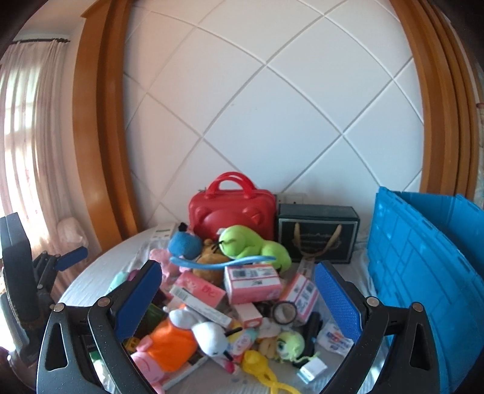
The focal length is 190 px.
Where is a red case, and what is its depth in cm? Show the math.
Pixel: (214, 208)
Edge pixels: (188, 206), (276, 205)
Size in the image = sqrt((276 - 188)^2 + (206 - 205)^2) = 88 px
Actual size: about 28.6 cm
Depth = focal length * actual size / size in the image = 190 * 28.6 / 88 = 61.8 cm
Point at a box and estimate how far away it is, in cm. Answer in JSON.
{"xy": [318, 222], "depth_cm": 53.5}
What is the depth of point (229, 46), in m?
0.583
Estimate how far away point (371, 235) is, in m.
0.422
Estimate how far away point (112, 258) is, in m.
0.676
